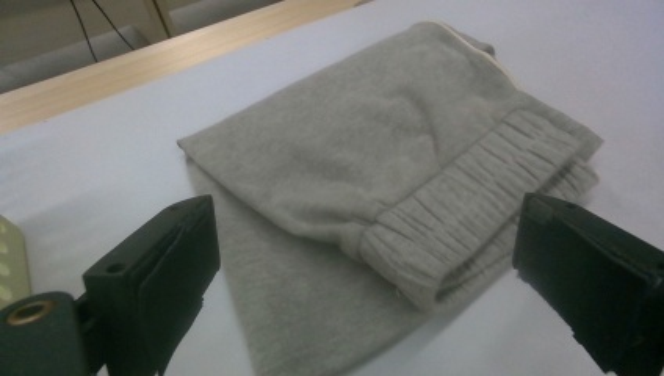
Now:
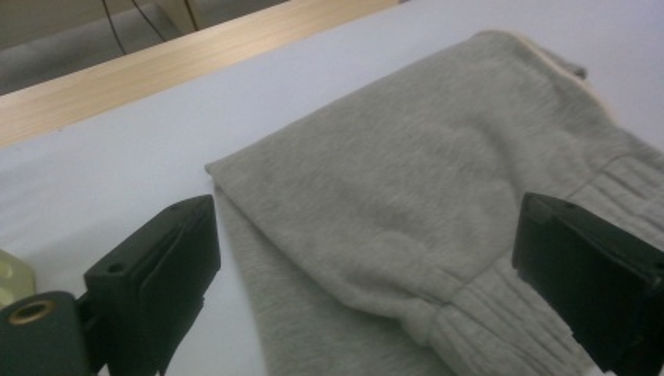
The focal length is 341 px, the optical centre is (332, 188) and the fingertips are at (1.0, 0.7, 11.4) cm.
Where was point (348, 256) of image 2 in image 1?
[297, 199]
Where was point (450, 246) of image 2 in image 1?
[382, 187]
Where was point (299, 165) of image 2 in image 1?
[259, 135]
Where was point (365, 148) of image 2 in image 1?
[315, 118]
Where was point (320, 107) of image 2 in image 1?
[277, 89]
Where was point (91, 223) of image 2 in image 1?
[76, 194]
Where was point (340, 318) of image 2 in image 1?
[293, 252]
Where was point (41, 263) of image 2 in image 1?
[30, 229]
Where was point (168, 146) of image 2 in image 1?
[144, 128]
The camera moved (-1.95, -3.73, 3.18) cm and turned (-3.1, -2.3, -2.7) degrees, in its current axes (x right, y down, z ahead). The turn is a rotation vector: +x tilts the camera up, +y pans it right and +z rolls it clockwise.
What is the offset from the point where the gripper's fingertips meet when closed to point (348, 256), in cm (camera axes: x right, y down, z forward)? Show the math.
Same point in image 1: (297, 199)
Lens distortion: small
Without the rotation = (297, 199) rotated by (3.1, 2.3, 2.7) degrees = (311, 179)
Parallax in y = 179 - 256 = -77 px
Pixels from centre = 179 - 188 = -9 px
Depth = (focal length * move down - pixels from centre * move ahead) / parallax = (341 * (-3.73) - (-9) * 3.18) / (-77) = (-1271.93 - (-28.62)) / (-77) = -1243.31 / (-77) = 16.1 cm
Right of the camera = (x - centre x) * depth / focal length = (348 - 332) * 16.1 / 341 = 0.8 cm
Down from the camera = (y - centre y) * depth / focal length = (256 - 188) * 16.1 / 341 = 3.2 cm
Offset = (right, down, depth) - fingertips = (0.8, 3.2, 16.1) - (1.0, 0.7, 11.4) = (-0.2, 2.5, 4.7) cm
Would the fingertips close on that exact spot? no
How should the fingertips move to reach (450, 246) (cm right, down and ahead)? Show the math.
Same point in image 1: (382, 187)
Lens distortion: small
Without the rotation = (382, 187) rotated by (3.1, 2.3, 2.7) degrees = (397, 171)
Parallax in y = 171 - 246 = -75 px
Pixels from centre = 171 - 188 = -17 px
Depth = (focal length * move down - pixels from centre * move ahead) / parallax = (341 * (-3.73) - (-17) * 3.18) / (-75) = (-1271.93 - (-54.06)) / (-75) = -1217.87 / (-75) = 16.2 cm
Right of the camera = (x - centre x) * depth / focal length = (450 - 332) * 16.2 / 341 = 5.6 cm
Down from the camera = (y - centre y) * depth / focal length = (246 - 188) * 16.2 / 341 = 2.8 cm
Offset = (right, down, depth) - fingertips = (5.6, 2.8, 16.2) - (1.0, 0.7, 11.4) = (4.6, 2.1, 4.8) cm
Would the fingertips close on that exact spot? no
